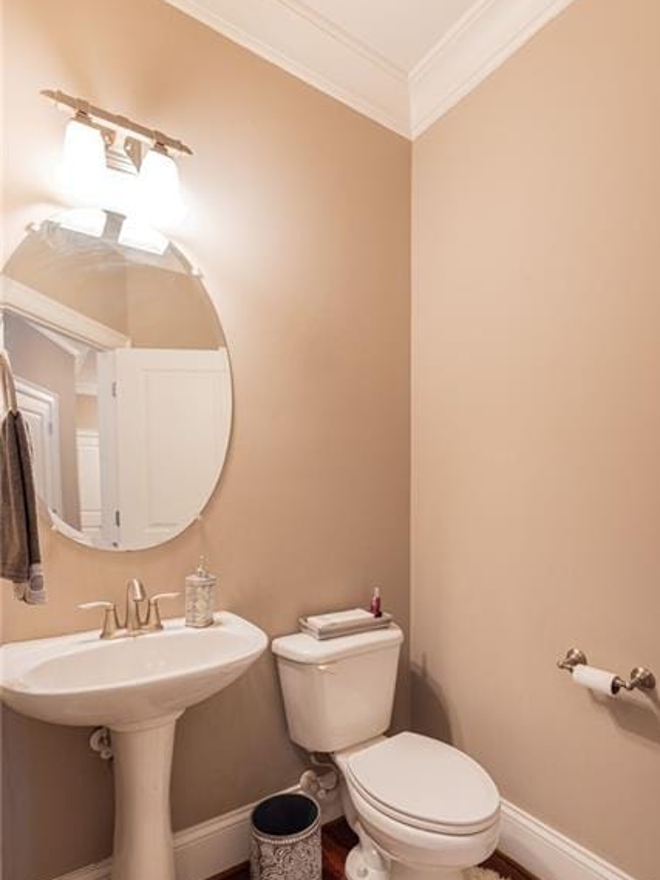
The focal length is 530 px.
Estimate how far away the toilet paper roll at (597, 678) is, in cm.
138.4
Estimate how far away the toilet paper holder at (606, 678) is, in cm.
134.5
